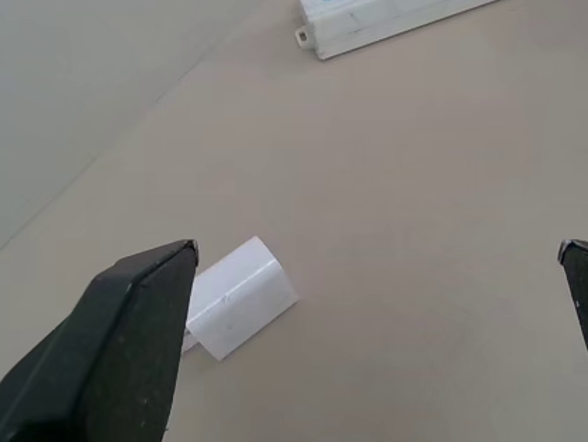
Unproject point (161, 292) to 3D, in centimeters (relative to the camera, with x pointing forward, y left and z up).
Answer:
(8.5, 2.0, -1.1)

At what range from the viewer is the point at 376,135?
0.303m

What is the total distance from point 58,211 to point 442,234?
0.224 meters

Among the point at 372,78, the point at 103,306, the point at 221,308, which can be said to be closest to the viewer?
the point at 103,306

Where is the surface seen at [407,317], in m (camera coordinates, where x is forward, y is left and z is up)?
(0.238, -0.049, -0.042)

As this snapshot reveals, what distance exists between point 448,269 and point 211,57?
233mm

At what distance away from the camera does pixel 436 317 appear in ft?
0.765

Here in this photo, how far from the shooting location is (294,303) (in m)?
0.256

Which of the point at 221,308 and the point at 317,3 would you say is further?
the point at 317,3

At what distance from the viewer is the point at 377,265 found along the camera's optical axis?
25.7 centimetres

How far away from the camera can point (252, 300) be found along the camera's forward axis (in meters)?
0.230

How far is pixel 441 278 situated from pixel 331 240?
0.188 ft

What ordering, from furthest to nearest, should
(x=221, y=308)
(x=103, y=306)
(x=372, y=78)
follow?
(x=372, y=78), (x=221, y=308), (x=103, y=306)

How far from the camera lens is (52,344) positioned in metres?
0.066

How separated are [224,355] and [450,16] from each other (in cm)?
24.8

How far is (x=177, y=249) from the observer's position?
9.6cm

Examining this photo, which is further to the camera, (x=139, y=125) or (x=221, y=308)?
(x=139, y=125)

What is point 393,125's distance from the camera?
30.4cm

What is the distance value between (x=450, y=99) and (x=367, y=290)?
0.409 ft

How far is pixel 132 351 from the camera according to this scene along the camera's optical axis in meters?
0.072

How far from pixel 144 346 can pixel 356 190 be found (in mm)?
218

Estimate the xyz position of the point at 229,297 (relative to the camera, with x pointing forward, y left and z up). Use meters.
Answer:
(0.224, 0.025, -0.031)

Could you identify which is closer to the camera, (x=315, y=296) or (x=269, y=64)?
(x=315, y=296)
